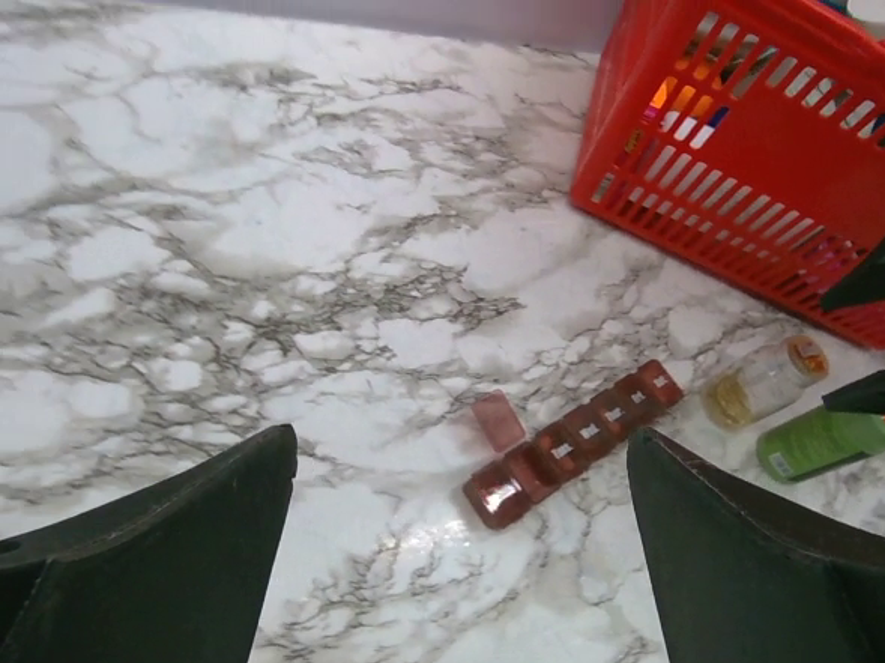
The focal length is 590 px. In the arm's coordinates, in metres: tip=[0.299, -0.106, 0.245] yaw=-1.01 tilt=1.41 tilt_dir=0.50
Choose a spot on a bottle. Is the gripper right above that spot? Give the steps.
Bottle: at (767, 382)
Spot straight below the gripper: (334, 591)
Offset right in the picture: about 0.296 m
Offset up in the picture: about 0.157 m
Picture right, in the arm's axes = (cos(yaw), sin(yaw)) = (cos(-1.01), sin(-1.01)) = (0.532, -0.847)
Picture up, in the arm's axes = (-sin(yaw), cos(yaw)) = (0.847, 0.532)
Move = offset right * picture right + offset up * picture up = 0.296 * (0.532, -0.847) + 0.157 * (0.847, 0.532) = (0.290, -0.167) m
Goal = tip + move = (0.299, -0.106) + (0.290, -0.167) = (0.589, -0.273) m
Length of the move = sqrt(0.290^2 + (-0.167)^2) = 0.335 m
Lined up (within 0.02 m)? 0.335 >= 0.02, so no
